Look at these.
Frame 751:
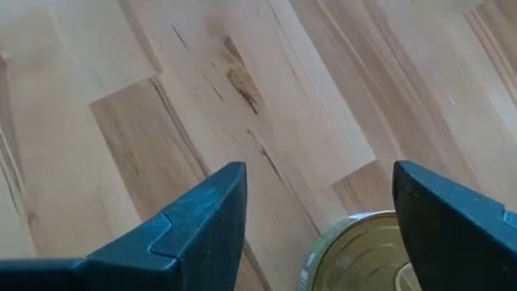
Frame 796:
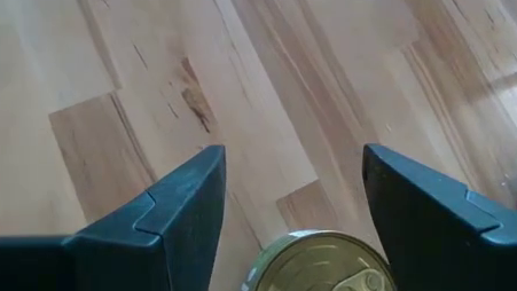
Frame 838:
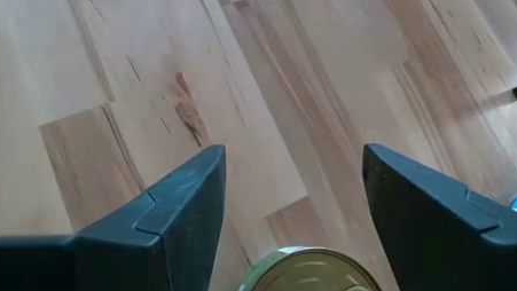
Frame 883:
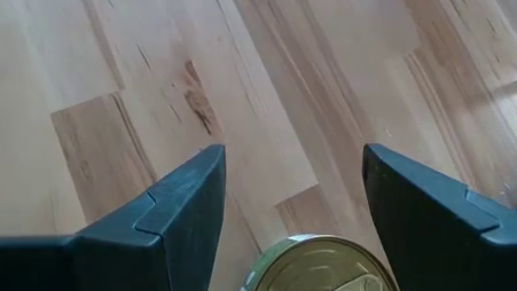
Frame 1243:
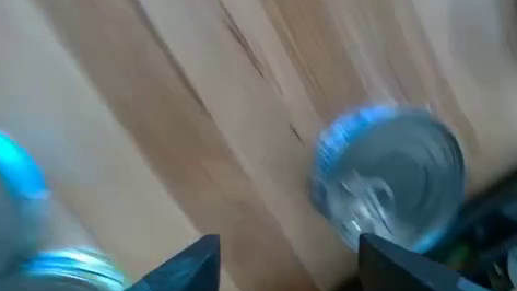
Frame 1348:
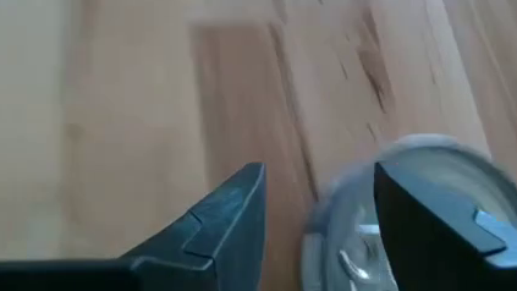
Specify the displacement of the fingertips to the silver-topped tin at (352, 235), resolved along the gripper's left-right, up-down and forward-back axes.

1.4 cm to the right / 4.5 cm down / 3.3 cm forward

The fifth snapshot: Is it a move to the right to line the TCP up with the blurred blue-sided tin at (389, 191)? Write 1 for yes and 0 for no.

1

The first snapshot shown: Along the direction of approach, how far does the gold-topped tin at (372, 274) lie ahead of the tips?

about 5.1 cm

